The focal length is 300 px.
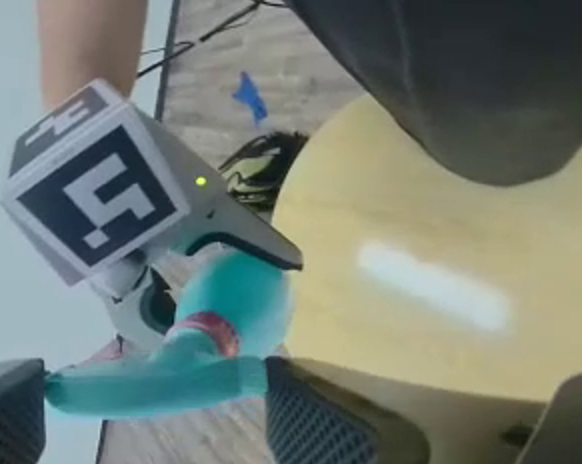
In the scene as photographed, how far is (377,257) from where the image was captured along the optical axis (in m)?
0.606

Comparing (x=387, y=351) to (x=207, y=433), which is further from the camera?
(x=207, y=433)

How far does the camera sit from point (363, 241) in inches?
24.48

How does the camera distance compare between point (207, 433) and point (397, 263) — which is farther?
point (207, 433)

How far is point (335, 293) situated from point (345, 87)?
3.869 feet

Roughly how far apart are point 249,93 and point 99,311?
247.4 centimetres

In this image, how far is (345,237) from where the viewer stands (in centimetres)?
64.2

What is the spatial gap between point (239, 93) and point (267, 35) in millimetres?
410

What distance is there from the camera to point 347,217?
0.637 metres

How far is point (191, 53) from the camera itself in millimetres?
2177

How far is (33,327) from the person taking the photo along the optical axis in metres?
2.007

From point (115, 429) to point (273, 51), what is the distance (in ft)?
14.405

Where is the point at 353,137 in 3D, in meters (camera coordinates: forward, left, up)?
(0.620, -0.129, 0.184)

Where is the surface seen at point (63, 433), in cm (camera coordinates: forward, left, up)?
(264.6, 251.5, -265.8)

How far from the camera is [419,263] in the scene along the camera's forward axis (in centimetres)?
56.3

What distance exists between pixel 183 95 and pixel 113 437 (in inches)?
165.83

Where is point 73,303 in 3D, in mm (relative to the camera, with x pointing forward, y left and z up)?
(2281, 1960, -731)

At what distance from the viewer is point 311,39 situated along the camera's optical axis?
5.063ft

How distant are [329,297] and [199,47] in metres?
2.293

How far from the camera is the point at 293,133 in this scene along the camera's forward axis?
1.673 meters
